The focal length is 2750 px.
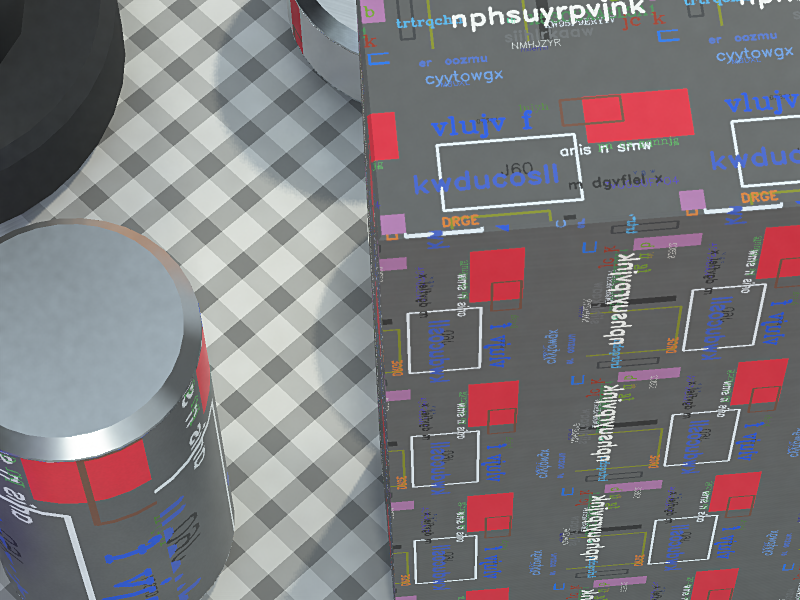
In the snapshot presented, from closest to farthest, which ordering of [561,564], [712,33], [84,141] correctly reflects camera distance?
[712,33], [561,564], [84,141]

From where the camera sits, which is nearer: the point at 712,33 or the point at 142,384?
the point at 712,33

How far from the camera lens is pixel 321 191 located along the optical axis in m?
0.820

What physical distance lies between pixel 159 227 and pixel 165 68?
56 mm

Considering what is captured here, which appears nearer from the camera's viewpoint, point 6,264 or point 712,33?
point 712,33

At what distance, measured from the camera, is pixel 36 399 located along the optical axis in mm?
653

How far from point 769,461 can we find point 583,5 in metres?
0.142

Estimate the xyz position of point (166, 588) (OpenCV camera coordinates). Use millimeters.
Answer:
(-62, 77, 732)

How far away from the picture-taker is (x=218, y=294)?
80.4 cm

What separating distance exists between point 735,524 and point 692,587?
0.134ft

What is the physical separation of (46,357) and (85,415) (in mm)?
19

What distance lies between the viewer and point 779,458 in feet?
2.175

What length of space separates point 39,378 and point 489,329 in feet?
0.406

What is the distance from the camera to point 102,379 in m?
0.655

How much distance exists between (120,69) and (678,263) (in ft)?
0.983

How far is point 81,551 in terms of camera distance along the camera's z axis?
69.8 cm

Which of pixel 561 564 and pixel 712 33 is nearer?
pixel 712 33

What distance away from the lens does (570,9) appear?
0.578 meters

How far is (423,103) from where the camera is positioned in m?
0.567

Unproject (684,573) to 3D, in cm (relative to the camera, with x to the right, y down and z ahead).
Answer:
(7.5, 7.2, 72.2)

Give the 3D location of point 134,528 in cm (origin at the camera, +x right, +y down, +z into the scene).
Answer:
(-6.7, 5.7, 69.2)

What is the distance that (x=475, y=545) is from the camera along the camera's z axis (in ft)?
2.278

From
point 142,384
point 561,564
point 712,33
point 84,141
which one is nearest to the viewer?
point 712,33
